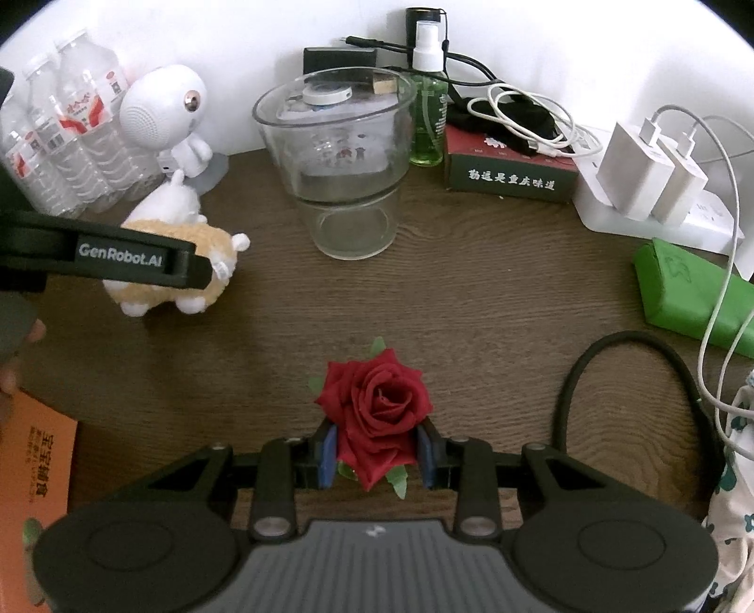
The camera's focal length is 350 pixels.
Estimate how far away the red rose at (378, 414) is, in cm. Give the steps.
Physical span: about 4.5 cm
Edges: (358, 361), (398, 465)
Apparent span = sqrt((398 - 358)^2 + (465 - 361)^2) = 111 px
Depth = focal length * physical span / apparent span = 350 * 4.5 / 111 = 14.2 cm
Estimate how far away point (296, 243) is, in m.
0.24
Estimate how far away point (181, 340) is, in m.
0.21
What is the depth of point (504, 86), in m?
0.23
